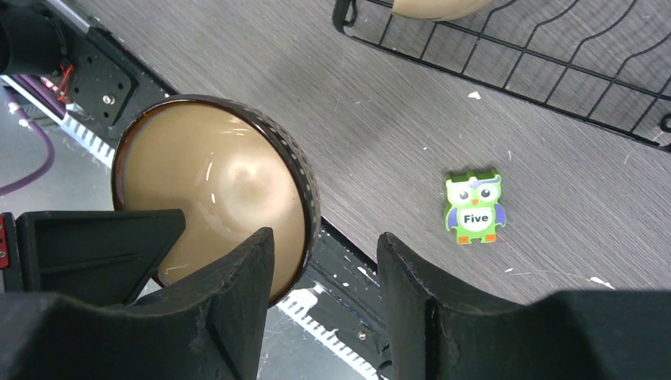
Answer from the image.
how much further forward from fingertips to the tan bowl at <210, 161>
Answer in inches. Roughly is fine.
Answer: Around 2 inches.
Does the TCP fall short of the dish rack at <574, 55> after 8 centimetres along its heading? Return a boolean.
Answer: True
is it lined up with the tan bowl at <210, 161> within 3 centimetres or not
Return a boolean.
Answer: False
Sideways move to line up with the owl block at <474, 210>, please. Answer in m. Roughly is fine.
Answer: Right: 0.14 metres.
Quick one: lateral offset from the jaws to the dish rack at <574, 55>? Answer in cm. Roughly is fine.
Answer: Right: 20 centimetres.
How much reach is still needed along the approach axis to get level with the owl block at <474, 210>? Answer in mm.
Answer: Around 113 millimetres.
